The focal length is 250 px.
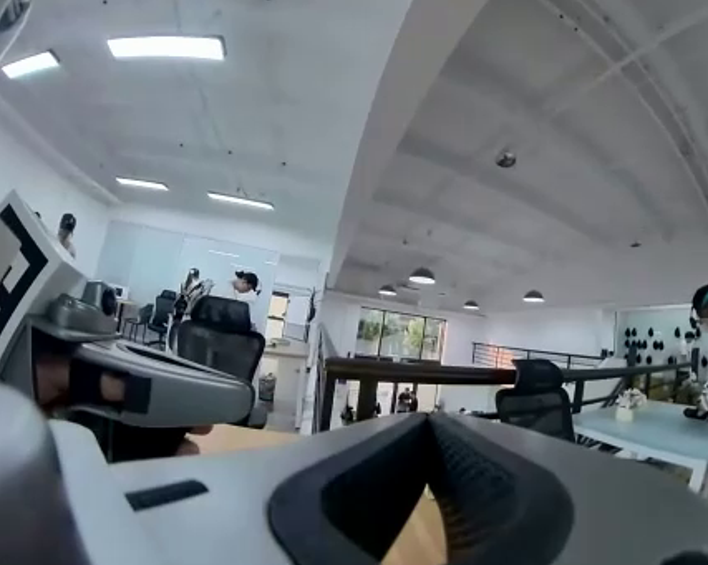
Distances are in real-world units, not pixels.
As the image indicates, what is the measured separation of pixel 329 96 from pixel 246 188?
3.205 m

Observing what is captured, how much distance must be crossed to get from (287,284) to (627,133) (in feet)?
20.431

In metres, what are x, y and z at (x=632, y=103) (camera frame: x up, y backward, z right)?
(1.876, -1.119, 2.498)

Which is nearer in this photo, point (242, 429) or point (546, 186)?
point (242, 429)

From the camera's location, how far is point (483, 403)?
6.404 meters

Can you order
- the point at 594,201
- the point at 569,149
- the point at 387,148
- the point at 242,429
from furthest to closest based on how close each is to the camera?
the point at 594,201, the point at 569,149, the point at 387,148, the point at 242,429

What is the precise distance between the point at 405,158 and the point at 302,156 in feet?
5.852

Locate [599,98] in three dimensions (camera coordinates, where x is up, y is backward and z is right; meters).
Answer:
(1.907, -1.327, 2.196)

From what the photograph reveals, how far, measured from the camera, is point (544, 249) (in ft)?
15.317

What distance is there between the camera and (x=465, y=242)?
215.51 inches

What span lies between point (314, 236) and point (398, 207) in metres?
1.978

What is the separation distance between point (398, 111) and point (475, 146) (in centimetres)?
241.7

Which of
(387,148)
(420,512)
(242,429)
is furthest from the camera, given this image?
(387,148)

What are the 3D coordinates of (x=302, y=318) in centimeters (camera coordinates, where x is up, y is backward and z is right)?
(-81.5, -580.5, -118.0)

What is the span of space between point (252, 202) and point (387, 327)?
4.528m

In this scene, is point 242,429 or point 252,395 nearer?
point 252,395

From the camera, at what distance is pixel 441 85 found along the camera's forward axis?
2082 mm

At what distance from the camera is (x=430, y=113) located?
2517 millimetres

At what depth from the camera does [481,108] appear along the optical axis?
218.4cm

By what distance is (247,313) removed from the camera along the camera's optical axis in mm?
1460

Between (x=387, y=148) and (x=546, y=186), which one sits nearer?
(x=387, y=148)

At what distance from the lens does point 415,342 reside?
6.783 meters

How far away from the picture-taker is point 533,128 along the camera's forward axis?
210.6 centimetres
